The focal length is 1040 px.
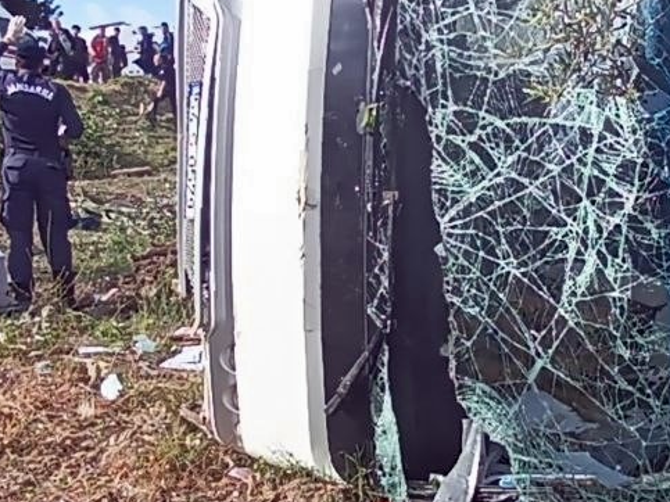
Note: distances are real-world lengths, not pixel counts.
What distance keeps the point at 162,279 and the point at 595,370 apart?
4205 millimetres

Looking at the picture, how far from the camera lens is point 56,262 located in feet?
20.8

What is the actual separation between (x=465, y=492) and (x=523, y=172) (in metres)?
0.92

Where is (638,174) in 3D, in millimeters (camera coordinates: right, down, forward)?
(770, -194, 2562)

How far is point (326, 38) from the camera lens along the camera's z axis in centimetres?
295

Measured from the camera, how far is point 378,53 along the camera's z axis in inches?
112

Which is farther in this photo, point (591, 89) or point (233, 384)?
point (233, 384)

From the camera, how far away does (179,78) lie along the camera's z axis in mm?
4240

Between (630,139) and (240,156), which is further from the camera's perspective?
(240,156)

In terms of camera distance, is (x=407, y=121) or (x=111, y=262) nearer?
(x=407, y=121)

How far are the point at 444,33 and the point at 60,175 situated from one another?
400cm

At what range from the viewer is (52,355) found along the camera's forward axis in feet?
17.5

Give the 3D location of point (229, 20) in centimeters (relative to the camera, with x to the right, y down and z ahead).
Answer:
(-33, -73, 331)

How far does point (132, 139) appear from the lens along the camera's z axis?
1625 cm

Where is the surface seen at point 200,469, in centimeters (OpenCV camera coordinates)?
(-46, 76, 376)

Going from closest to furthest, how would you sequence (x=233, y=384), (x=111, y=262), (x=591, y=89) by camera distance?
1. (x=591, y=89)
2. (x=233, y=384)
3. (x=111, y=262)

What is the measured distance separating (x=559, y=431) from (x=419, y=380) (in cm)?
43

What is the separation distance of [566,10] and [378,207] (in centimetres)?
97

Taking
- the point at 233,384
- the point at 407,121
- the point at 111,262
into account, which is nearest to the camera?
the point at 407,121

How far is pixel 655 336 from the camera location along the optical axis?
2.60m

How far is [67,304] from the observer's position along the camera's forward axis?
20.5ft

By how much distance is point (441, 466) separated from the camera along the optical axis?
9.92ft

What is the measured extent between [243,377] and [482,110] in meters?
1.20
